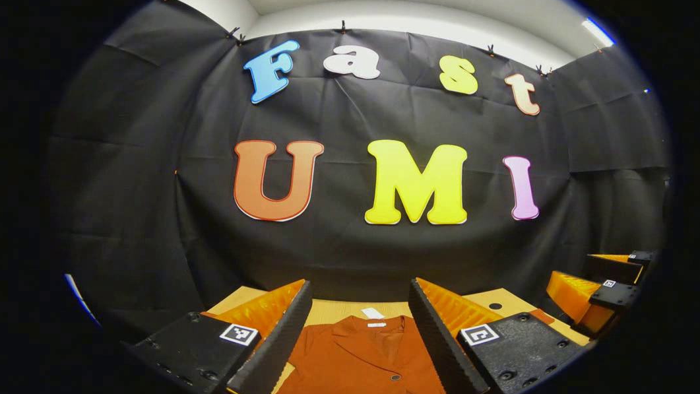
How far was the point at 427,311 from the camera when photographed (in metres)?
0.093

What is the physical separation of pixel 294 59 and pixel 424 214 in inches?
34.01

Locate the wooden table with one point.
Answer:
[334,313]

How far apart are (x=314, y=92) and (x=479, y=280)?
102.0 centimetres

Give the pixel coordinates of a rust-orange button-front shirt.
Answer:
[361, 369]

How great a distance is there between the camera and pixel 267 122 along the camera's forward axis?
67.7 cm

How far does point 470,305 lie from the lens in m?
0.088

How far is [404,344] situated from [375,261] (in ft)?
1.029

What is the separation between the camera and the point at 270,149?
26.25 inches

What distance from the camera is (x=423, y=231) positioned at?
2.089ft

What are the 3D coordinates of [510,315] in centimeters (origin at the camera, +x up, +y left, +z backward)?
(-46.8, -53.8, -45.3)

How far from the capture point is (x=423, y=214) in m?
0.644

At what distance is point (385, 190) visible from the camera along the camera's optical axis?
25.46 inches

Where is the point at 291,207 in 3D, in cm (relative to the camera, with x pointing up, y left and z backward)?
(-3.8, 18.8, -65.5)

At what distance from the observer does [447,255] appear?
0.634 m

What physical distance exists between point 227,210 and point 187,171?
0.270 m
